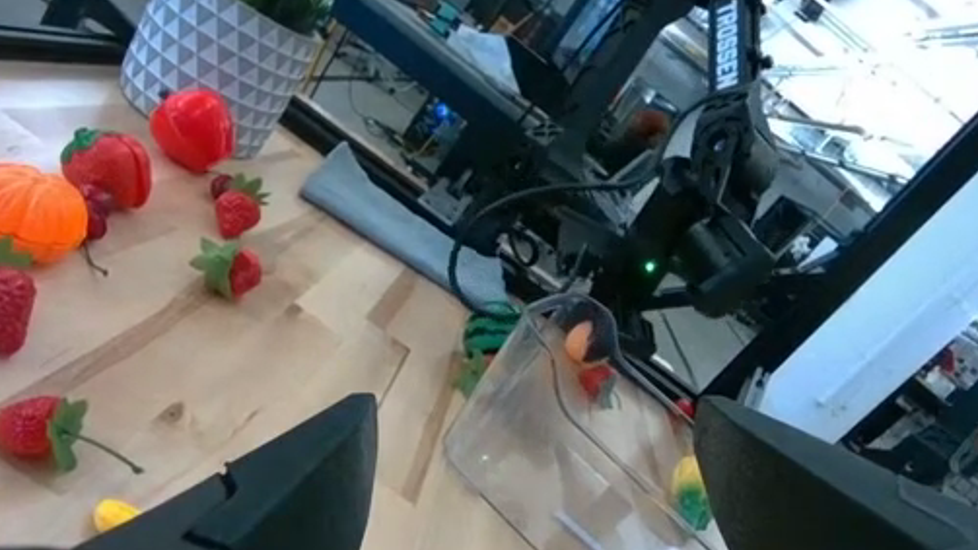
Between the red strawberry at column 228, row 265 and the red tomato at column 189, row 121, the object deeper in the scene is the red tomato.
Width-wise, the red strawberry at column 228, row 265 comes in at 32 mm.
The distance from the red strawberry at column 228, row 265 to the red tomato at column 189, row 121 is 137 mm.
